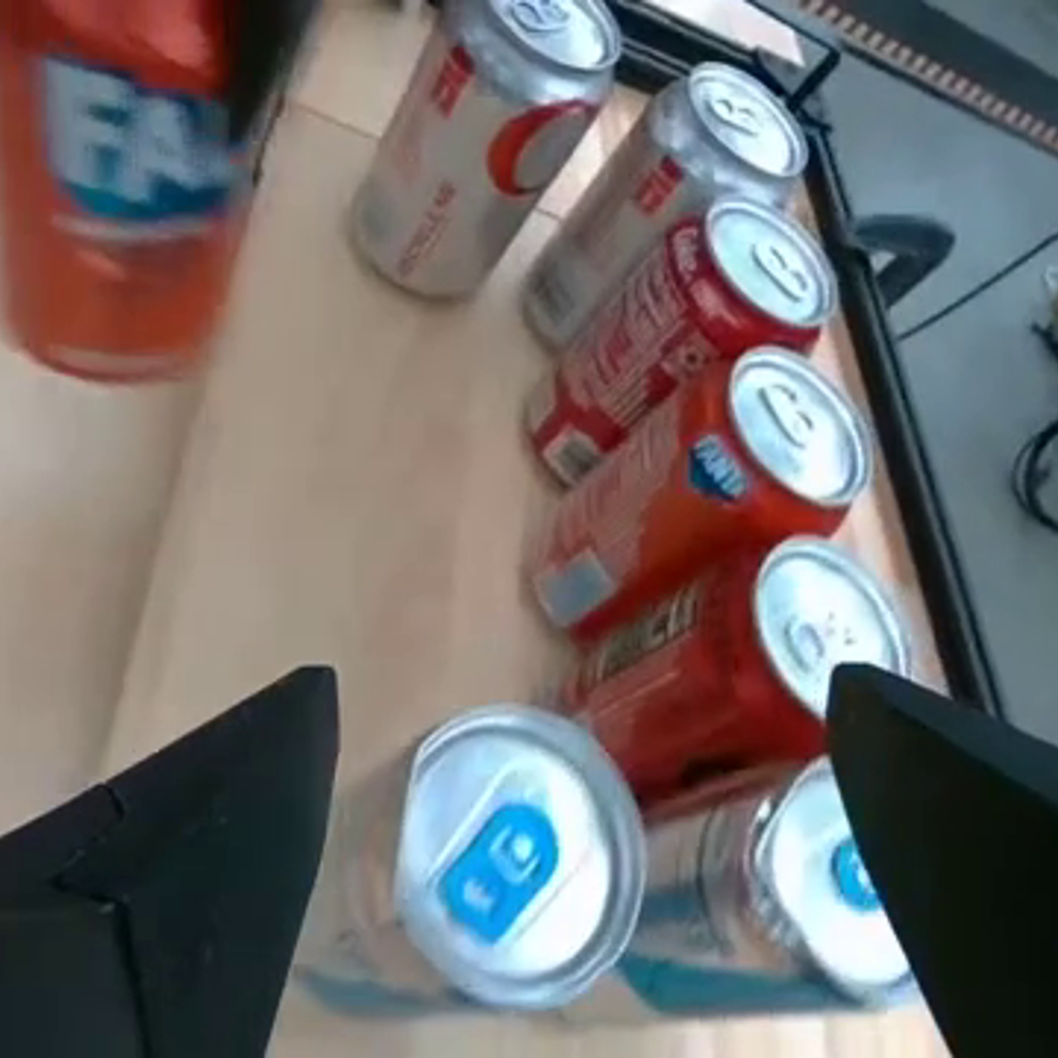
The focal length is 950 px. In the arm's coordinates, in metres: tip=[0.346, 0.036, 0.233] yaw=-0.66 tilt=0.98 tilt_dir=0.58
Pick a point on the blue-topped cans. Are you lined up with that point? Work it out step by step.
Blue-topped cans: at (506, 859)
Spot straight below the gripper: (392, 832)
Error right in the image ≈ 0.022 m
Error up in the image ≈ -0.002 m
Image right, in the arm's axes = (cos(yaw), sin(yaw)) = (cos(-0.66), sin(-0.66)) = (0.790, -0.613)
Image up, in the arm's axes = (-sin(yaw), cos(yaw)) = (0.613, 0.790)
Move = error right × image right + error up × image up = 0.022 × (0.790, -0.613) + (-0.002) × (0.613, 0.790) = (0.016, -0.015) m
Goal = tip + move = (0.346, 0.036) + (0.016, -0.015) = (0.362, 0.021) m
Length of the move = √(0.016² + (-0.015)²) = 0.022 m
Lined up (within 0.02 m)? 0.022 ≥ 0.02, so no
